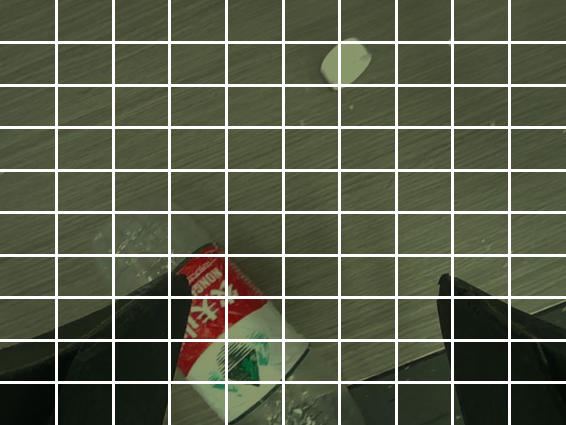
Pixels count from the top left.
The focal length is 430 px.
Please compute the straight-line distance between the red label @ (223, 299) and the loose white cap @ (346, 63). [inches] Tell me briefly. Around 6.3in.
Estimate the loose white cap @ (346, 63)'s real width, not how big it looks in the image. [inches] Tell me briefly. Roughly 1.3in.
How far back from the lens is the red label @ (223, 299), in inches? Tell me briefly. Around 9.0in.
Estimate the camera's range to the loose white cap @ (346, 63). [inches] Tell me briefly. Close to 10.4in.
